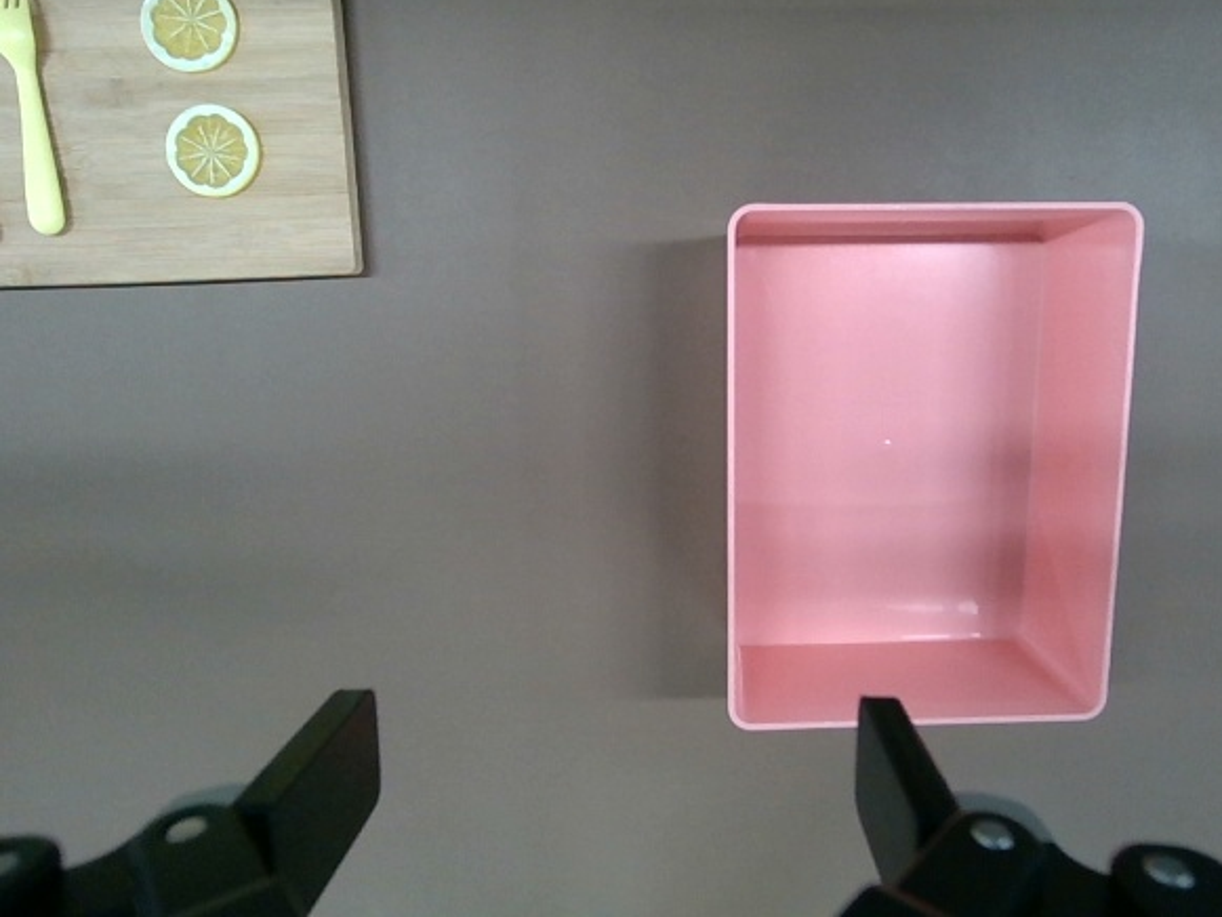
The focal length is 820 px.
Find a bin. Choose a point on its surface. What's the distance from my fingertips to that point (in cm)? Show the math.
Where the fingertips would meet: at (624, 711), depth ≈ 16.4 cm
Bin: at (1071, 455), depth ≈ 54.6 cm
Ahead = object depth - fingertip depth = 54.6 - 16.4 = 38.2 cm
Right of the fingertips ≈ 27.6 cm
Down from the fingertips ≈ -3.3 cm
Distance = sqrt(ahead^2 + right^2 + down^2) = sqrt(38.2^2 + 27.6^2 + (-3.3)^2) = 47.2 cm
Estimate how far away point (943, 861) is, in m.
0.10
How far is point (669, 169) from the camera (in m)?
0.56
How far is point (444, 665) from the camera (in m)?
0.60
